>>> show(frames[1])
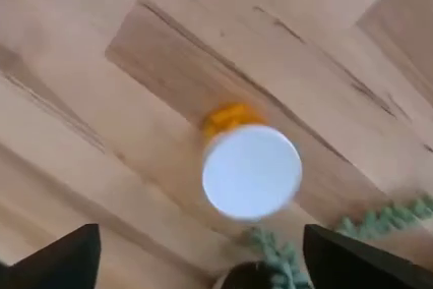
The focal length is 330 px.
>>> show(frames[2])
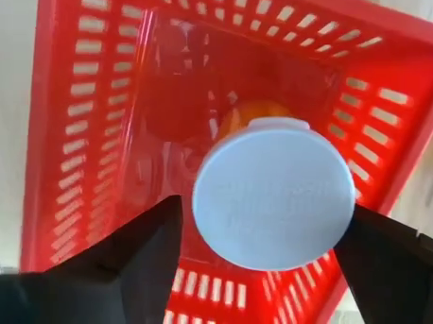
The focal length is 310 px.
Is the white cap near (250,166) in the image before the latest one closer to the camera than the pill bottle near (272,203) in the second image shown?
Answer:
no
